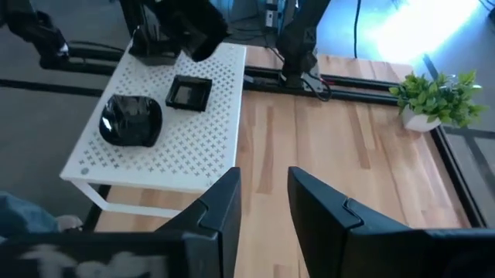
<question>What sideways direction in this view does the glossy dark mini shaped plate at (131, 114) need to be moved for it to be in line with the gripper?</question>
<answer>right</answer>
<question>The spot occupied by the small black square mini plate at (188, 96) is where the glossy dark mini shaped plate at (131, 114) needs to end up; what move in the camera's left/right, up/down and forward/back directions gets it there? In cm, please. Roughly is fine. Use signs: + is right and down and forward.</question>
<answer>+7, -3, +5</answer>
